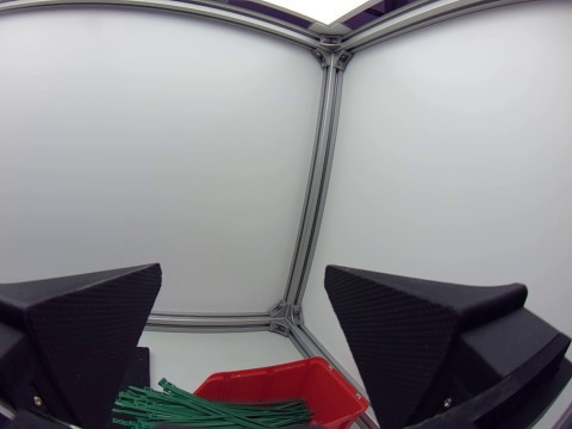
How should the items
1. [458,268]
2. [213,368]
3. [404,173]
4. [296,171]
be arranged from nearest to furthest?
[458,268] → [404,173] → [213,368] → [296,171]

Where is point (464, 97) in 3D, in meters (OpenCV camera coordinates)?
(0.288, -0.175, 0.329)

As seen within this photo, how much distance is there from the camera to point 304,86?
629 millimetres

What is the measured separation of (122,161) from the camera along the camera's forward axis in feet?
1.60

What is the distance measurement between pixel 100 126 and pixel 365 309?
1.942 ft

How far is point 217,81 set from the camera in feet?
1.76

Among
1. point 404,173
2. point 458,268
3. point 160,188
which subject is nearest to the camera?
point 458,268

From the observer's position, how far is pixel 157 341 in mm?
520

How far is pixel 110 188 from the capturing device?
1.606ft

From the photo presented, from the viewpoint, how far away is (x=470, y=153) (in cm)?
32.8

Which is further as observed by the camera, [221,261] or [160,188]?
[221,261]

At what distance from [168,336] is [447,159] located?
0.67 metres

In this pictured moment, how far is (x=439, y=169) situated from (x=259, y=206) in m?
0.41

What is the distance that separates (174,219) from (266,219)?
8.69 inches

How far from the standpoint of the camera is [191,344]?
1.801 feet

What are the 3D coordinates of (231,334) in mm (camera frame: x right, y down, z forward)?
(-129, 307, 633)

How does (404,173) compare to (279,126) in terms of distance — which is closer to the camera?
(404,173)

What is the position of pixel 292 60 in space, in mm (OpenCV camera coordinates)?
(27, -383, 599)

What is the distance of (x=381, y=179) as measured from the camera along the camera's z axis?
0.50 metres

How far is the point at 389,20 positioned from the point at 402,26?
0.04 meters

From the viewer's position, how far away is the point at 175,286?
1.973 ft

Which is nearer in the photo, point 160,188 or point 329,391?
point 329,391

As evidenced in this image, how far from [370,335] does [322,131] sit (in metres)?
0.62
